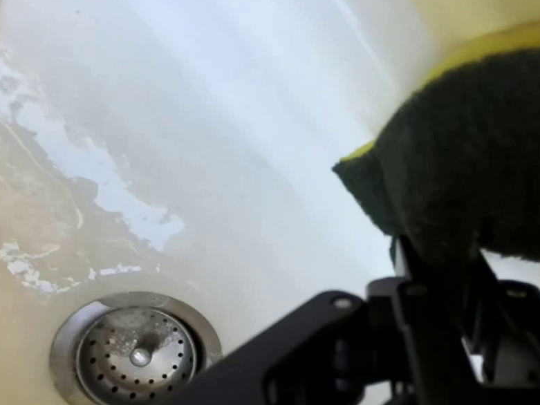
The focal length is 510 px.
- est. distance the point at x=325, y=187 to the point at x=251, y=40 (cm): 10
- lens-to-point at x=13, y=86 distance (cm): 30
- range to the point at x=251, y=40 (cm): 29
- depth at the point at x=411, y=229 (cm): 14
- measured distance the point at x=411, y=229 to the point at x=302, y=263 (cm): 21
